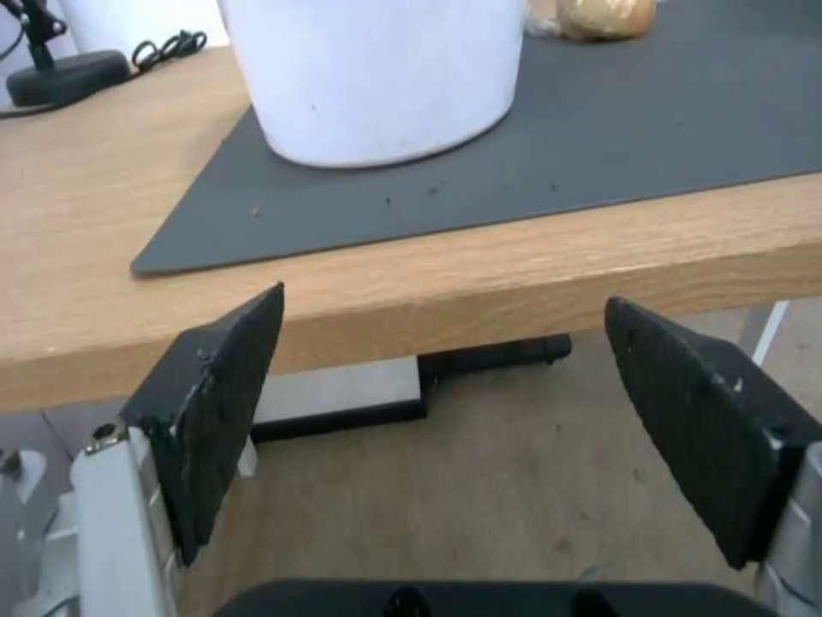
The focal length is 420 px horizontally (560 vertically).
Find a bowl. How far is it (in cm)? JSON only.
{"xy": [377, 78], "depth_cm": 23.4}
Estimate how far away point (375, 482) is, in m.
1.040
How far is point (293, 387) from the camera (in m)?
1.137
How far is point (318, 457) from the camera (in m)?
1.121
